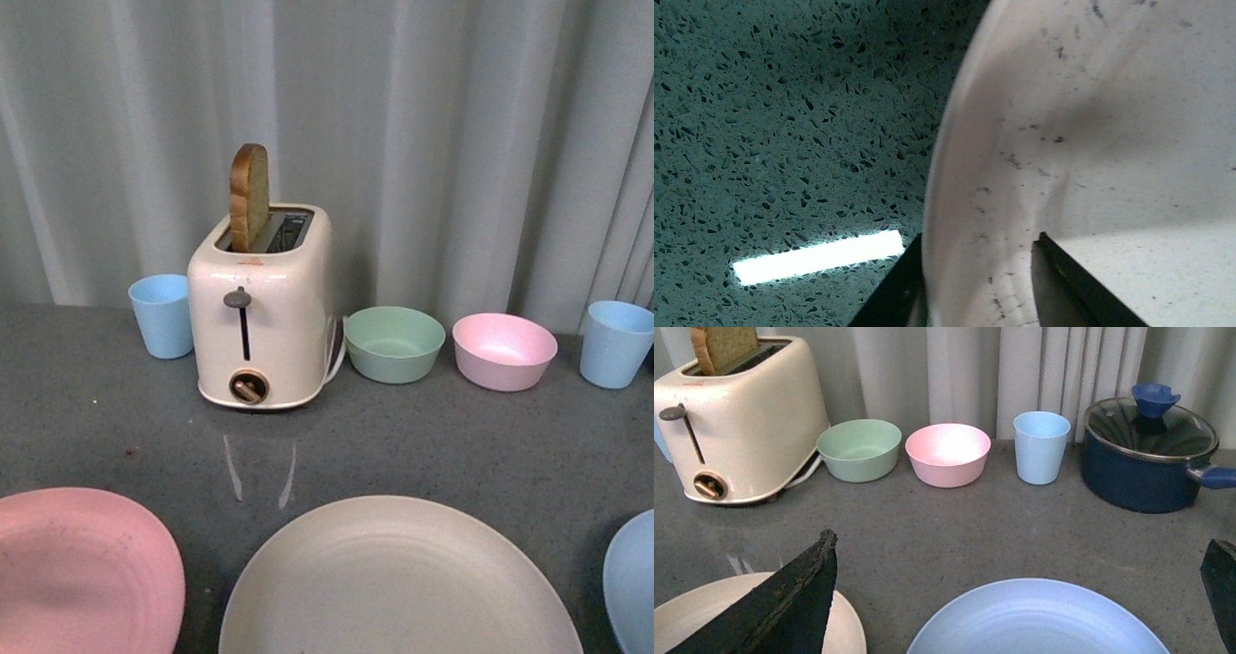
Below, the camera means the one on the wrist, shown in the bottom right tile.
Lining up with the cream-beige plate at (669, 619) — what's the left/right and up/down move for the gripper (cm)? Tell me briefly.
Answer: Go 28cm left and 25cm down.
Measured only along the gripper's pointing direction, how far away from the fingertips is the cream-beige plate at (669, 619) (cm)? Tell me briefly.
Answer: Roughly 18cm.
